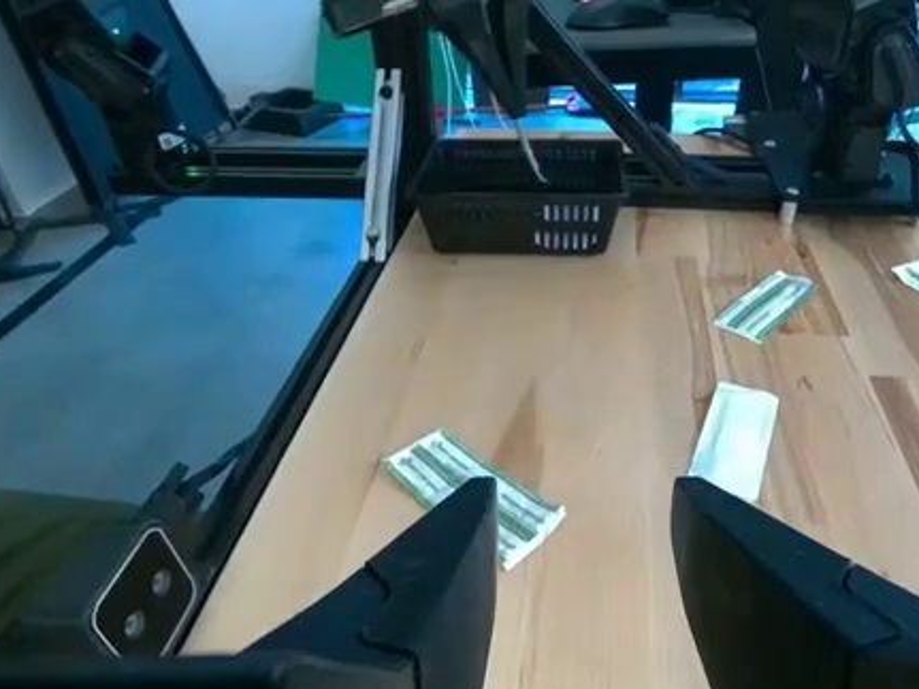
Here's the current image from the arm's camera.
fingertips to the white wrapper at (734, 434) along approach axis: 24 centimeters
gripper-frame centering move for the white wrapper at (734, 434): right: 10 centimeters / down: 10 centimeters
